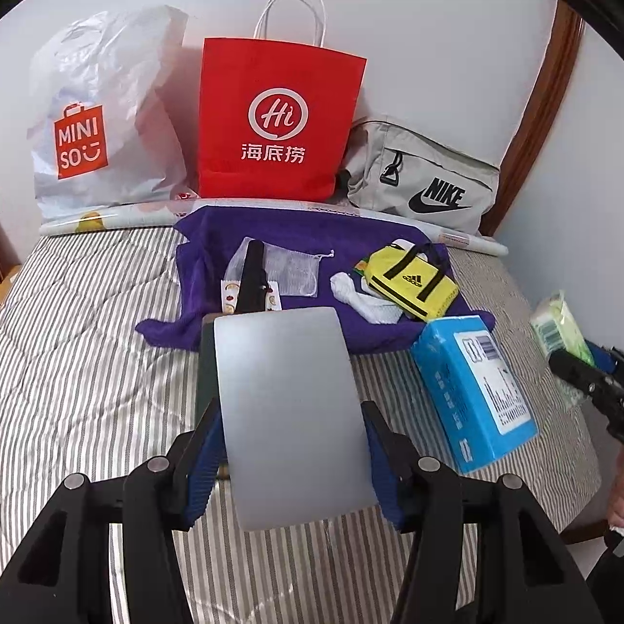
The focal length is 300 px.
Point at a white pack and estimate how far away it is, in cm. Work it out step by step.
Position in the image: (292, 412)
Opposite edges: (223, 427), (360, 405)
Apparent size = √((360 − 223)² + (427 − 405)²) = 139 px
True size ≈ 5.0 cm
Distance = focal length × true size / apparent size = 300 × 5.0 / 139 = 10.8 cm
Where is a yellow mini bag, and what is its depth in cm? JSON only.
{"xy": [413, 281], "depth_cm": 32.2}
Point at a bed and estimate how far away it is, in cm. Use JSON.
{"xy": [55, 383], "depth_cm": 22.4}
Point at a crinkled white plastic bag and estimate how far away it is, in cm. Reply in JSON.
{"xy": [103, 117], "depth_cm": 24.1}
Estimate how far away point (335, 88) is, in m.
0.316
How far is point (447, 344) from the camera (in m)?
0.263
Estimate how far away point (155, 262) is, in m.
0.342
